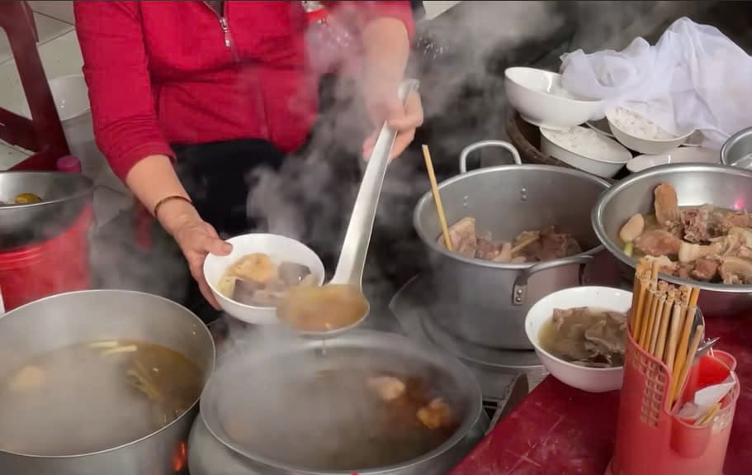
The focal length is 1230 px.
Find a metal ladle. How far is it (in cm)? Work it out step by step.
Location: (351, 253)
Endpoints: (314, 334), (415, 82)
Size in the image = sqrt((415 - 314)**2 + (334 - 82)**2) = 271 px
Actual size ~ 39.1 cm
Depth = focal length * actual size / size in the image = 1230 * 39.1 / 271 = 177.5 cm
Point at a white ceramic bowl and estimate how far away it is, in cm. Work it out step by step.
Location: (276, 255)
Endpoints: (212, 292), (307, 246)
Size in the image = sqrt((307 - 212)**2 + (292 - 246)**2) = 106 px
Actual size ~ 15.6 cm
Depth = focal length * actual size / size in the image = 1230 * 15.6 / 106 = 181.0 cm
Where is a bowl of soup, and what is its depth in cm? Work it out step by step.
Location: (261, 274)
Endpoints: (211, 290), (318, 257)
Size in the image = sqrt((318 - 211)**2 + (290 - 257)**2) = 112 px
Actual size ~ 16.2 cm
Depth = focal length * actual size / size in the image = 1230 * 16.2 / 112 = 177.9 cm
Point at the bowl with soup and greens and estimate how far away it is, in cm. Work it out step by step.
Location: (582, 335)
Endpoints: (562, 290), (605, 391)
Size in the image = sqrt((605 - 562)**2 + (391 - 290)**2) = 110 px
Actual size ~ 14.2 cm
Depth = focal length * actual size / size in the image = 1230 * 14.2 / 110 = 158.8 cm
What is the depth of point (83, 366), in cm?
185.0
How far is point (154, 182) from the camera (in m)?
1.88
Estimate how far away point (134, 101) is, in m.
1.92
